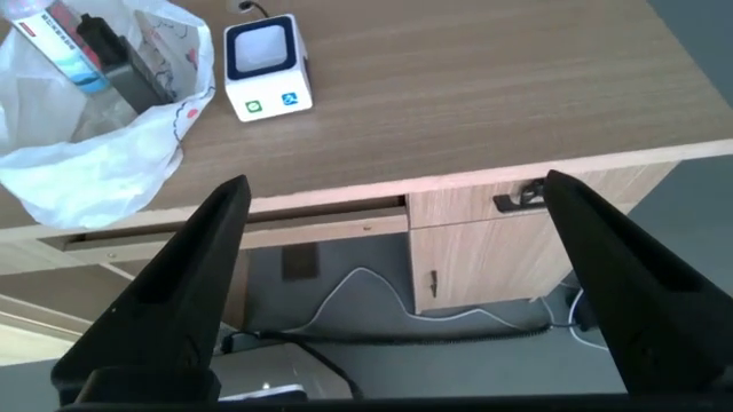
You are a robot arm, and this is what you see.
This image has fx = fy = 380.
Judge whether pixel x=31, y=86 lies more than 87 centimeters away from the camera. Return a boolean.
=> False
I want to know how far pixel x=257, y=263 is from the camera. (in cm) No need to be exact.
=> 120
Which is nearer in depth, pixel x=527, y=238 or pixel x=109, y=86?
=> pixel x=109, y=86
Any idea how far pixel x=109, y=86 is from pixel x=31, y=86 (cm)? No need to be exact.
=> 9
